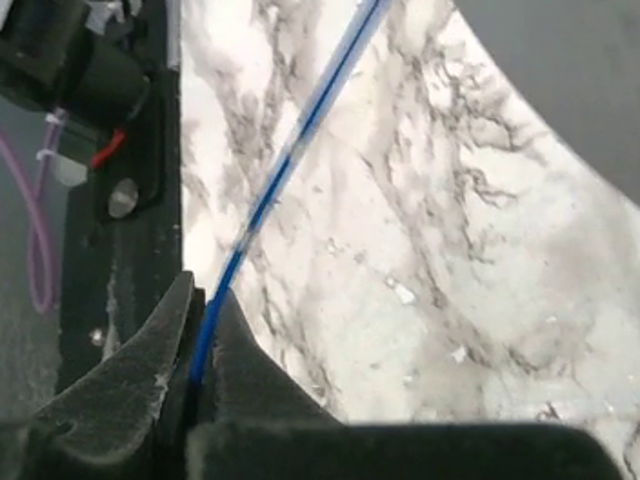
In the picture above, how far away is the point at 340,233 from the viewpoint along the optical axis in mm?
394

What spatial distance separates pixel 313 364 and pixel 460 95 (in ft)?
0.523

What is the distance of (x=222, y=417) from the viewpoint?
80mm

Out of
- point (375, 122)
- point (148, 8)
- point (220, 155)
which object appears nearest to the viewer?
point (375, 122)

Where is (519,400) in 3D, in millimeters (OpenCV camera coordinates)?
(83, 68, 315)

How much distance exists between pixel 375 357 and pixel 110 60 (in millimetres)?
289

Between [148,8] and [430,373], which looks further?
[148,8]

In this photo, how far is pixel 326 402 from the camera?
0.370m

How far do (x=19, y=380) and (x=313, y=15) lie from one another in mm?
350

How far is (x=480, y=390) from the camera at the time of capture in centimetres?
32.6

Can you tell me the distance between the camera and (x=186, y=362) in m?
0.101

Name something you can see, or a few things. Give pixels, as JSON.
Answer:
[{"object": "cable", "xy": [288, 159]}]

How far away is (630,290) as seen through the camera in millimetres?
302

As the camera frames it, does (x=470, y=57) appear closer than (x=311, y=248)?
Yes

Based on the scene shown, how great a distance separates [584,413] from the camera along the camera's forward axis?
11.75 inches

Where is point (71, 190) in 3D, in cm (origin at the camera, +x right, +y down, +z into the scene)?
(-20.3, -4.1, 56.3)

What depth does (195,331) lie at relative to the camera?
0.377ft

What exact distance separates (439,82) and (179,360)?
0.312 m
